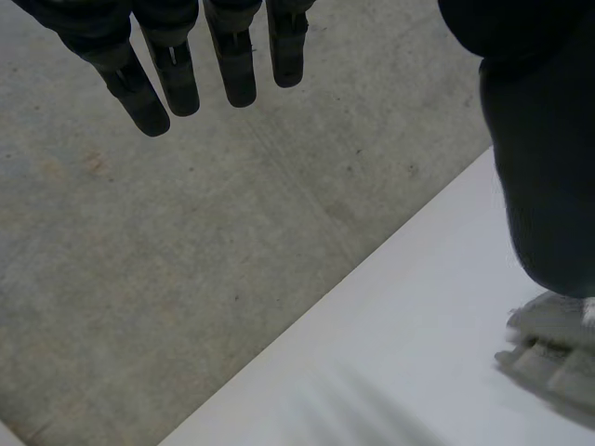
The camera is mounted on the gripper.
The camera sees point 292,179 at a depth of 65 cm.
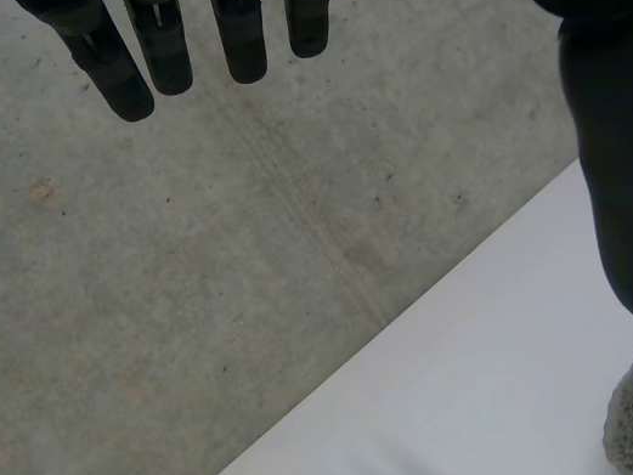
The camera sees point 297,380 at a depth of 64 cm.
